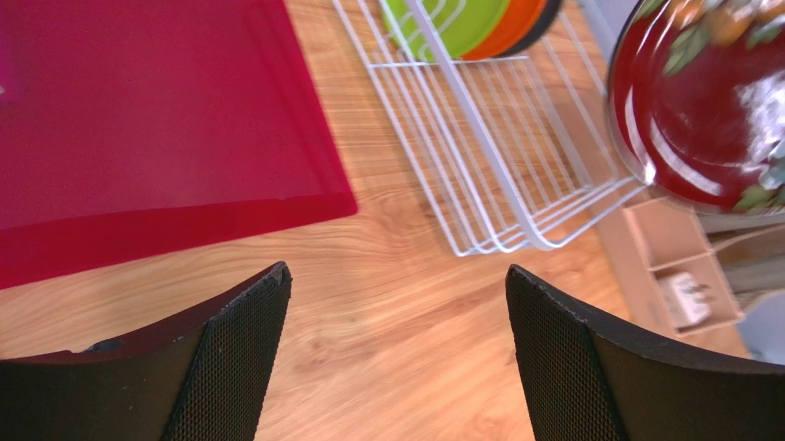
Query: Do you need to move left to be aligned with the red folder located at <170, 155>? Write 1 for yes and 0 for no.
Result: 1
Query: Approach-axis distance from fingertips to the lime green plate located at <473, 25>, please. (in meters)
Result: 0.302 meters.
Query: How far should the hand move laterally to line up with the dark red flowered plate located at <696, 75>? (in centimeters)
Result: Right: 16.2 centimeters.
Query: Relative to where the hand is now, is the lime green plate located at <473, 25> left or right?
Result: Right.
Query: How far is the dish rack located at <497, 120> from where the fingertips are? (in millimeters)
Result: 387 millimeters.
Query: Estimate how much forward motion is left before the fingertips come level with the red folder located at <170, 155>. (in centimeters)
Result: 12.5 centimeters.
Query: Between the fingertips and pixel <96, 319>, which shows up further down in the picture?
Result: Pixel <96, 319>.
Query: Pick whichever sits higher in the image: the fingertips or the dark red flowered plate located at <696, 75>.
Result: The dark red flowered plate located at <696, 75>.
